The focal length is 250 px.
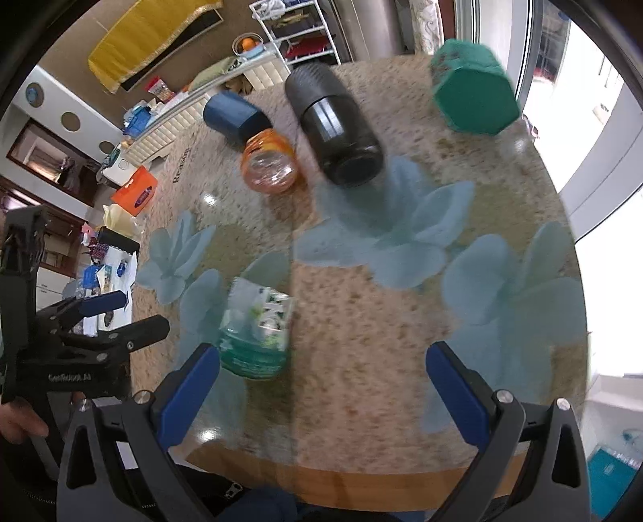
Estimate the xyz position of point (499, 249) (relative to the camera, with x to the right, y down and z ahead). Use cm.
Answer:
(16.9, -2.3, 19.5)

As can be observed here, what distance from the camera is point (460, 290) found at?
0.199m

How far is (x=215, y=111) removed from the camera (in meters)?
0.292

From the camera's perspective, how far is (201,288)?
0.290 metres

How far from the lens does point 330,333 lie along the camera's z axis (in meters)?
0.227

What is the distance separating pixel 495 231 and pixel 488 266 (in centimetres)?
3.9

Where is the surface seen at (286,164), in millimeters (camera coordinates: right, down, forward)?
(-40, -117, 245)

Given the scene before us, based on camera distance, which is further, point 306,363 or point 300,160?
point 300,160

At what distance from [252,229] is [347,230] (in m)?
0.116

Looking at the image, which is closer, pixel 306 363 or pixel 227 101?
pixel 306 363

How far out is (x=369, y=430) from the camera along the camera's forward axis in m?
0.192

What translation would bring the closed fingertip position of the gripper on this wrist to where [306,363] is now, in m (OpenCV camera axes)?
(-0.018, 0.051, 0.097)

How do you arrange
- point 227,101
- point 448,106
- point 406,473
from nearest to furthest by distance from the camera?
point 406,473, point 448,106, point 227,101

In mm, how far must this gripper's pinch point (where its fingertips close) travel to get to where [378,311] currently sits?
101

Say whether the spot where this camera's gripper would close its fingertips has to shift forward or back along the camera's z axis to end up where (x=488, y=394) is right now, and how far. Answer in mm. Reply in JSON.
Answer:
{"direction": "back", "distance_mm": 63}

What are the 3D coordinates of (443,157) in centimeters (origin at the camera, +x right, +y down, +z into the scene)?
(13.4, -13.1, 23.4)

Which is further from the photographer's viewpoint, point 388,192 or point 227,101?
point 227,101

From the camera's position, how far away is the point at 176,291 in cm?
30.5

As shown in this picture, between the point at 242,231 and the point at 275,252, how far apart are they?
0.195 feet

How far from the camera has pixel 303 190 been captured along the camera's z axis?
0.906 feet

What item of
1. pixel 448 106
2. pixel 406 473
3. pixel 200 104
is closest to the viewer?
pixel 406 473

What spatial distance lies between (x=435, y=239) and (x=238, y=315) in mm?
194

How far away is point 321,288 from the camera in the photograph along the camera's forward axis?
24.1 cm

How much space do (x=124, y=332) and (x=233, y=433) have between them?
0.618ft

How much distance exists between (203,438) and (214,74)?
1.891 metres

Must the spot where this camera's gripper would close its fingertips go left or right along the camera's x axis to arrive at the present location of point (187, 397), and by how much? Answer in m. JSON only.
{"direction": "left", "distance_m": 0.054}

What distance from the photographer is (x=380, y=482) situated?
6.77 inches
